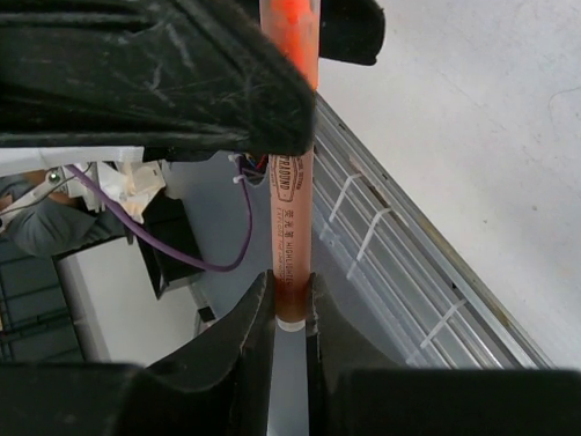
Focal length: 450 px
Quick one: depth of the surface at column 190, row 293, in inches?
38.3 in
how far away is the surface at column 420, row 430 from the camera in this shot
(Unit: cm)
3.1 cm
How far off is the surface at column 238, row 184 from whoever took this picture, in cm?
63.3 cm
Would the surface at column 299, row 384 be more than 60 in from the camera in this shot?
Nope
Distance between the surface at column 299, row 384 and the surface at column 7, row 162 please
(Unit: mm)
432 mm
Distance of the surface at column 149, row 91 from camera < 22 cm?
Yep
